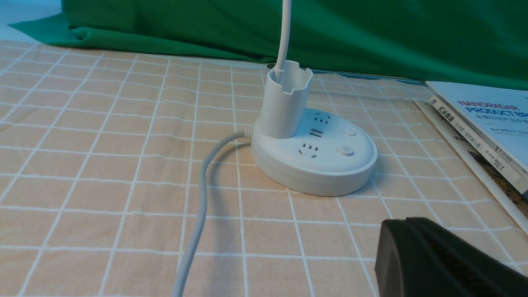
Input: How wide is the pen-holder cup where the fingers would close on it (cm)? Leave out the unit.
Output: 4.1
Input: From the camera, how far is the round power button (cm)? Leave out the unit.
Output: 36.5
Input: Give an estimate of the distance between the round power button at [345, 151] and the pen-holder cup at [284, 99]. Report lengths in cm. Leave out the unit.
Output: 8.0
